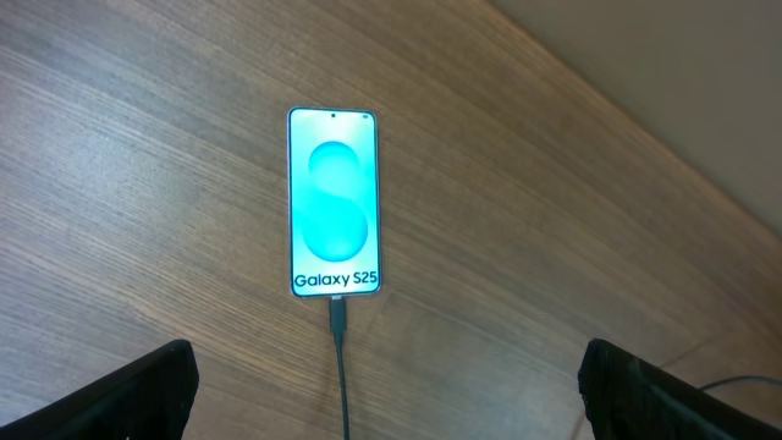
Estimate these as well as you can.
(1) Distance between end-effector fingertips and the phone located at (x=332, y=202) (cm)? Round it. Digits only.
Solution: 23
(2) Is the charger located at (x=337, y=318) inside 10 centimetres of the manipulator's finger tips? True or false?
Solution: false
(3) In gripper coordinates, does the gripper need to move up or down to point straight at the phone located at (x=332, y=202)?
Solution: down
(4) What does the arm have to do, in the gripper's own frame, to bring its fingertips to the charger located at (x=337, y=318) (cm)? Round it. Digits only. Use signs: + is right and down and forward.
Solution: -4, 14, 18
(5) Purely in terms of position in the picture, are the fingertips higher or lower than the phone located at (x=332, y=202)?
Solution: lower
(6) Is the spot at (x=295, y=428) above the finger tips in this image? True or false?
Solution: false
